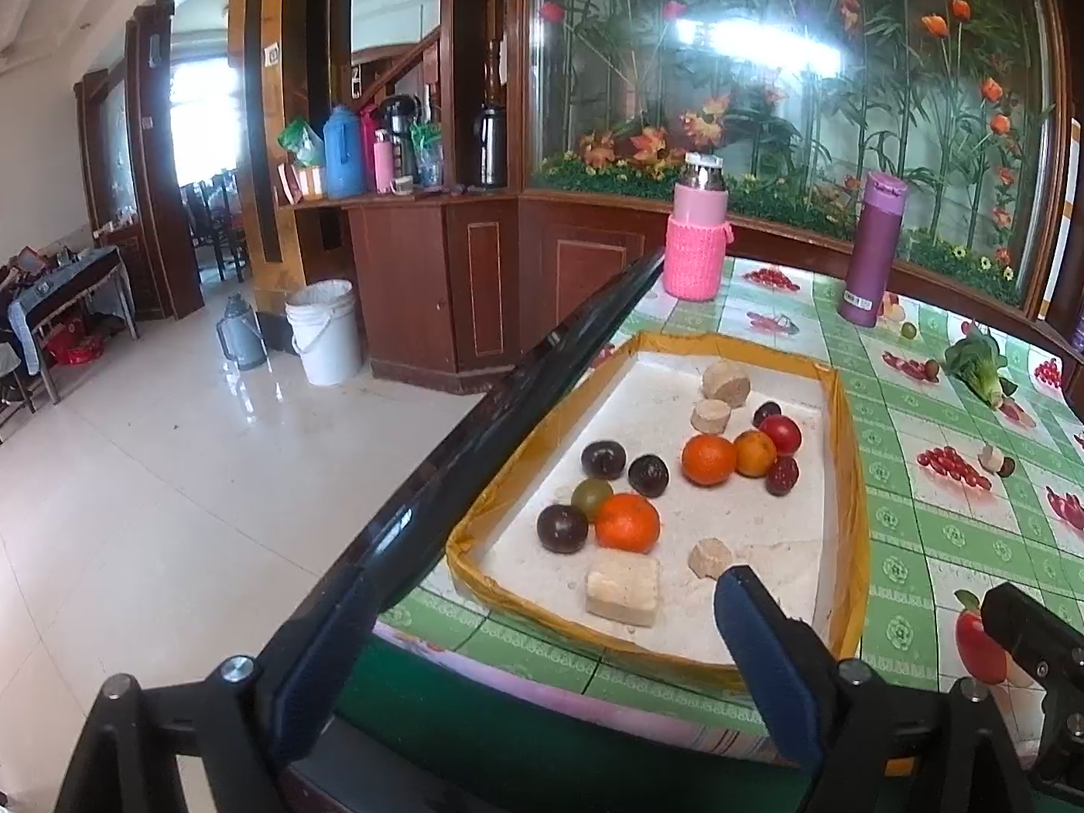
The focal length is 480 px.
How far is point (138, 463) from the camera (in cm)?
140.6
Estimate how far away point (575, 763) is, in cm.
15.7
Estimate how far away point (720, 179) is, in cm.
48.6
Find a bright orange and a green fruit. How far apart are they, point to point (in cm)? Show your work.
Bright orange: at (626, 523), depth: about 23.8 cm
Green fruit: at (591, 492), depth: about 26.3 cm
Difference in the image plane: about 2.1 cm
Depth difference = 26.3 - 23.8 = 2.5 cm
Distance = sqrt(difference in the image plane^2 + depth difference^2) = sqrt(2.1^2 + 2.5^2) = 3.3 cm
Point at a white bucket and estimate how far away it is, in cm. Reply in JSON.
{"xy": [320, 310], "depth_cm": 163.9}
